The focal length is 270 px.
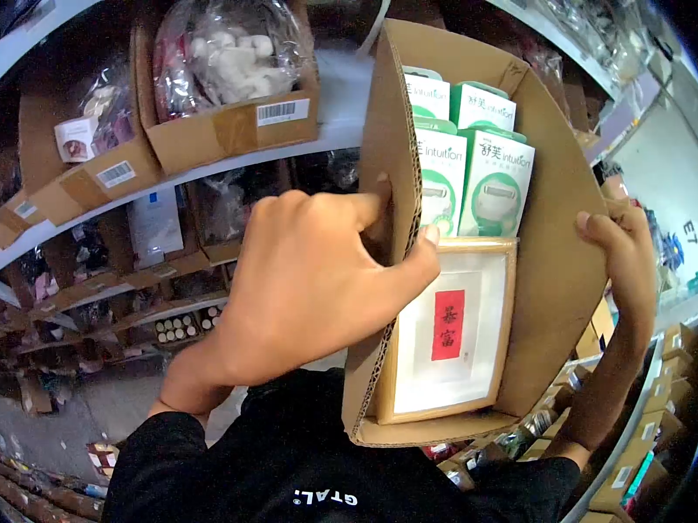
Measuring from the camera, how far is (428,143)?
22.5 centimetres

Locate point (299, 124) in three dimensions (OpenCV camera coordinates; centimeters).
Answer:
(-5.9, -16.8, 29.6)

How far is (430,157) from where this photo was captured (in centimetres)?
22.9

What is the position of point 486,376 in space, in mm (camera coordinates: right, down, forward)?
(166, 136, 269)

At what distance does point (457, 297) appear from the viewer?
0.258 meters

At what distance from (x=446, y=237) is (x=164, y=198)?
573 mm

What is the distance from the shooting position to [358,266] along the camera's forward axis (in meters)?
0.121

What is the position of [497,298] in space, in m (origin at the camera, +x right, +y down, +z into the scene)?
(0.165, 0.040, 0.262)

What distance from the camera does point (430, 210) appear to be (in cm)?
25.1

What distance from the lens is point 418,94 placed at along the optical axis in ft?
0.822

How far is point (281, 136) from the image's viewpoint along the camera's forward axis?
303 mm

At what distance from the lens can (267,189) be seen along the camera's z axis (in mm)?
496

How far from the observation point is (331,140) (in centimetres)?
34.5

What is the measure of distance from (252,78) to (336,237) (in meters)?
0.252
